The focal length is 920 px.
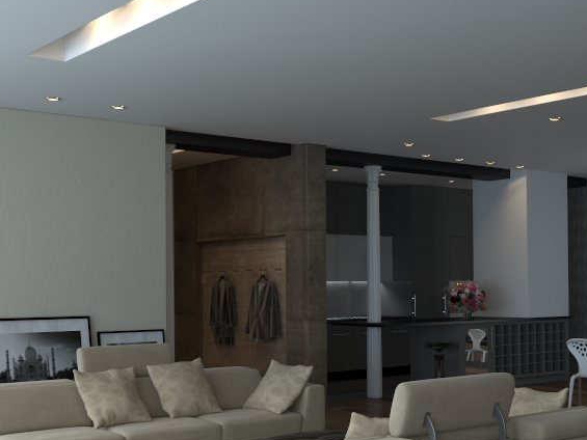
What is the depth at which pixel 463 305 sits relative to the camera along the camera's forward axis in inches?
481

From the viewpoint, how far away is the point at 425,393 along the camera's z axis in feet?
14.0

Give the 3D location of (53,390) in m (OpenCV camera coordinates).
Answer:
(-1.75, 1.25, 6.75)

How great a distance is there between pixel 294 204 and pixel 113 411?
14.1ft

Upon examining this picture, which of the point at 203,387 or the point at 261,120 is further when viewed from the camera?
the point at 261,120

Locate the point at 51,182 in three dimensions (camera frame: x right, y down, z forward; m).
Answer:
(-2.20, -0.34, 8.52)

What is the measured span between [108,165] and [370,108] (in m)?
2.55

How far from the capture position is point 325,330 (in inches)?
407

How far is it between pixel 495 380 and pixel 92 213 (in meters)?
5.13

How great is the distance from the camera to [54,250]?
8.49 meters

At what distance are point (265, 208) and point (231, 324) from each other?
62.8 inches

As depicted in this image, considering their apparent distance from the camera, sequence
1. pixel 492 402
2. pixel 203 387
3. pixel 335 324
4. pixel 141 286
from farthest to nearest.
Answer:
pixel 335 324
pixel 141 286
pixel 203 387
pixel 492 402

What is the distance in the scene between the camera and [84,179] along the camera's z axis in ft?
28.6

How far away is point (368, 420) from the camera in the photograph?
4330 millimetres

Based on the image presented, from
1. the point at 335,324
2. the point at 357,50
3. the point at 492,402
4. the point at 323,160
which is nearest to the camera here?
the point at 492,402

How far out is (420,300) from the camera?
14.5 m

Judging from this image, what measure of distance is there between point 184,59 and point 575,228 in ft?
30.3

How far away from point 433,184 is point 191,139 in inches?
228

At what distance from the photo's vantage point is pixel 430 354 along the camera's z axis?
39.8 feet

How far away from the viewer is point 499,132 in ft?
31.6

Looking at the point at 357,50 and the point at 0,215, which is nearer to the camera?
the point at 357,50

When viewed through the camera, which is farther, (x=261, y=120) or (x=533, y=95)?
(x=261, y=120)

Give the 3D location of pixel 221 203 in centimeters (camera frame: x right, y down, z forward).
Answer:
(-90, -20, 1169)
